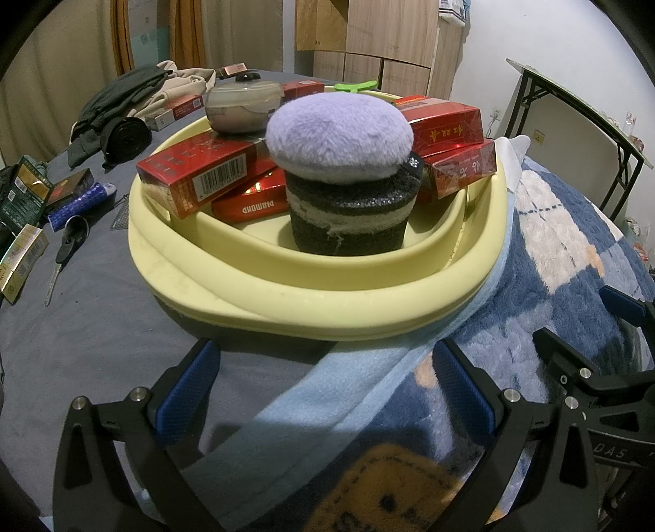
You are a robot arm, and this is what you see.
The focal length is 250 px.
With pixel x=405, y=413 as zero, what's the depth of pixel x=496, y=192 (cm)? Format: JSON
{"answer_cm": 2.9}

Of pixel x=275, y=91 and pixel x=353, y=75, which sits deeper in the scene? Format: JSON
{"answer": "pixel x=353, y=75"}

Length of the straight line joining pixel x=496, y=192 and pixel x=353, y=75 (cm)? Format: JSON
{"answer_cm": 191.1}

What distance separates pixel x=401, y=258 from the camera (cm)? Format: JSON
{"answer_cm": 9.7}

